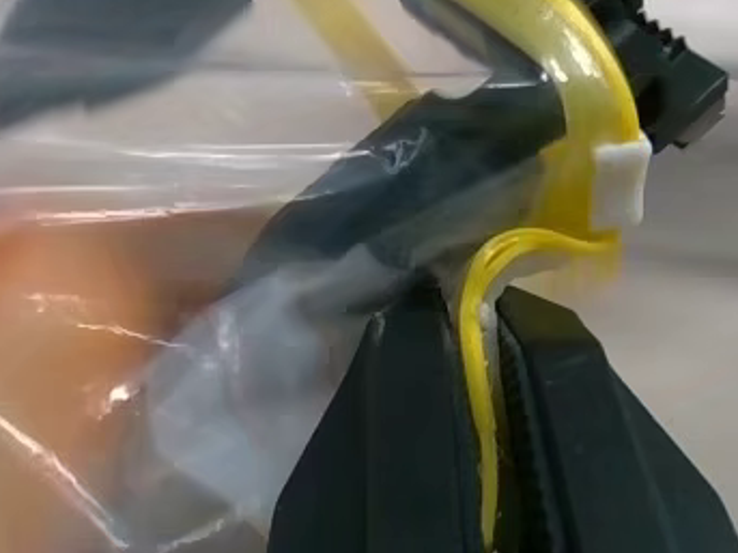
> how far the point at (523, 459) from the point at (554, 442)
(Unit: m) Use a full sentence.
The real-world distance between the point at (523, 459) and the point at (554, 442) is approximately 0.003 meters.
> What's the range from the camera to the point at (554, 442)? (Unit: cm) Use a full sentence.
The z-distance from the camera to the point at (554, 442) is 6.8 centimeters.
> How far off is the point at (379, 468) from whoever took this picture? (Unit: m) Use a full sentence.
The range from the camera to the point at (379, 468) is 0.066 meters.
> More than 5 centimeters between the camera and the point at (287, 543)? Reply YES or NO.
YES.
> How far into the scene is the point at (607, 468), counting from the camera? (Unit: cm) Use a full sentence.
From the lens, the point at (607, 468) is about 6.7 centimeters away.
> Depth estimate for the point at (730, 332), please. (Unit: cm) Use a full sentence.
The point at (730, 332) lies at roughly 15.7 centimeters from the camera.
